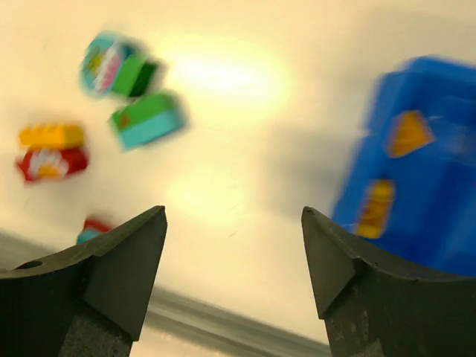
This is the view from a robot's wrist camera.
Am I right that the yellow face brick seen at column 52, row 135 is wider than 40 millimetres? No
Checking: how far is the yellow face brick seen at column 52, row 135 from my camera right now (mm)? Depth: 324 millimetres.
